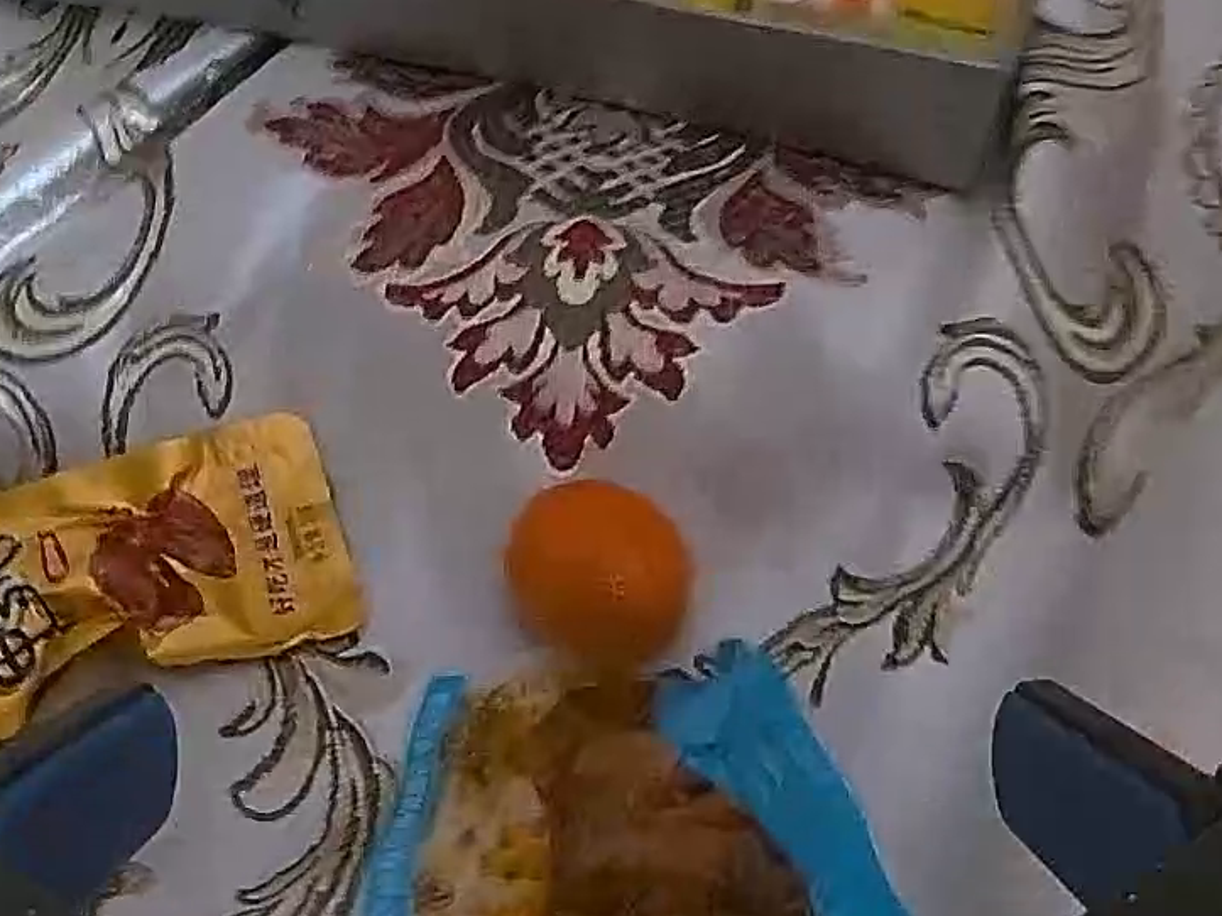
Query: Someone wants to drag the small orange at (x=592, y=561) to the golden packet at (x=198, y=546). Do they drag it right or left in the picture?
Result: Left.
Query: Does the small orange at (x=592, y=561) come in narrower than 20 millimetres? Write 1 for yes and 0 for no.
Result: 0
